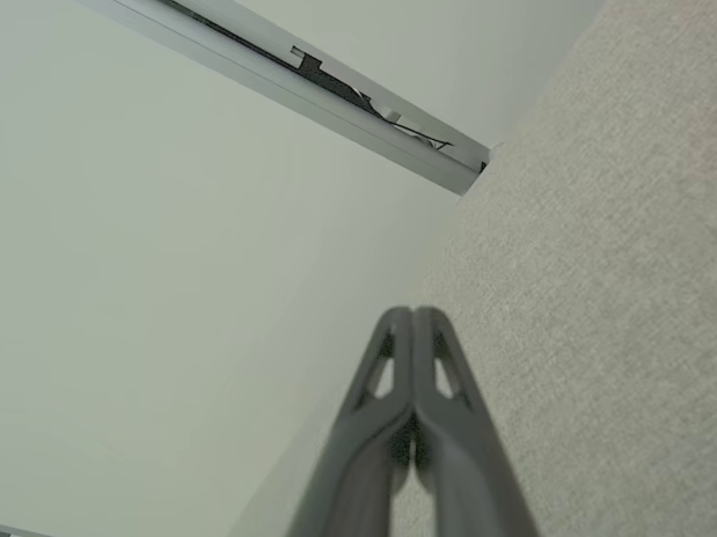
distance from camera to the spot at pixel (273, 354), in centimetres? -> About 85.9 centimetres
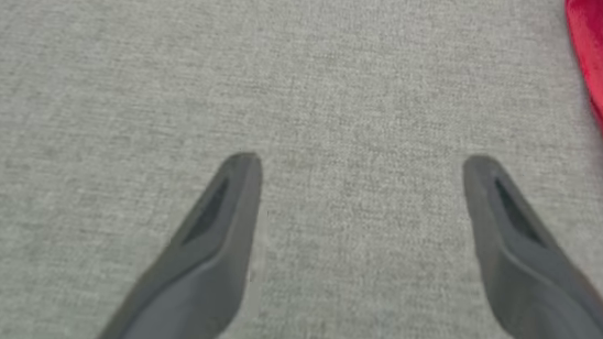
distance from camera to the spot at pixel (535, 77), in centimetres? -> About 17.6 centimetres
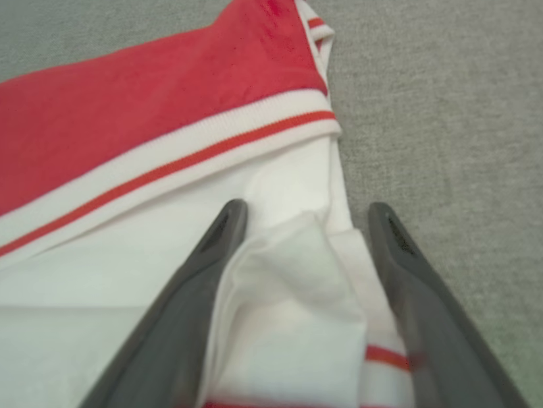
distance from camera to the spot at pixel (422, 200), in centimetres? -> About 8.9 centimetres
